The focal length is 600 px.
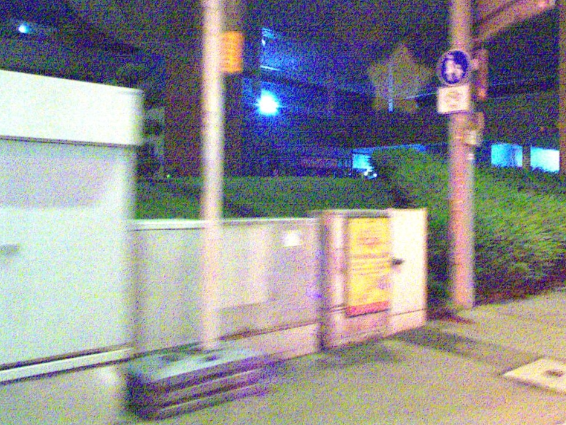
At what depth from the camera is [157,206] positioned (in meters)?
10.1

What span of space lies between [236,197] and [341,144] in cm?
4070

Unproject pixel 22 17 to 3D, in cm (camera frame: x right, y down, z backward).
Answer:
(-126, -91, -286)

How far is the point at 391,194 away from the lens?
13038 millimetres

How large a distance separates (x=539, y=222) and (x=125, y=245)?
748 cm

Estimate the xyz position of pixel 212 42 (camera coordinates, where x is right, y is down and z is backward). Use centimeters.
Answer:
(-47, -110, -401)

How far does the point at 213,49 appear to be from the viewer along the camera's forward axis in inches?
157

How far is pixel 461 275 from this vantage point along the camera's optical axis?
23.6 feet

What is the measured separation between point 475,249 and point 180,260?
4837 millimetres

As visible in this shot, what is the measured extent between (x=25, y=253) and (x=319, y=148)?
154 ft

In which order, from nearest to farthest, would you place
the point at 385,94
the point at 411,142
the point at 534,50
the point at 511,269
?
the point at 511,269
the point at 411,142
the point at 534,50
the point at 385,94

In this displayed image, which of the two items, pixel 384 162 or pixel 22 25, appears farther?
pixel 384 162

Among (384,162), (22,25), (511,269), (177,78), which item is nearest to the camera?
(22,25)

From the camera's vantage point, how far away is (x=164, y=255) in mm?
4125

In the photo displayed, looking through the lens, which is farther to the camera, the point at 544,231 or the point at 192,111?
the point at 192,111

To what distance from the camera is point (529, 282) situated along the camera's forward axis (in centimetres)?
872

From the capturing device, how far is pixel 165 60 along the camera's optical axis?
48.0 m

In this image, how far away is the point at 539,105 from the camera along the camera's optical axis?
3981 centimetres

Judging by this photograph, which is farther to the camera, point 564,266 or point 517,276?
point 564,266

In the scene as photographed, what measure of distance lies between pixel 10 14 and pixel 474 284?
6.62 meters

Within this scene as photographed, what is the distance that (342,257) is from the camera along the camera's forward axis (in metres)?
5.35

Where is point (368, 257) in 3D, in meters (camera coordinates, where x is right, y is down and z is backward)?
(0.79, 0.40, -5.58)

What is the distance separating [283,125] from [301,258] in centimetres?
4540
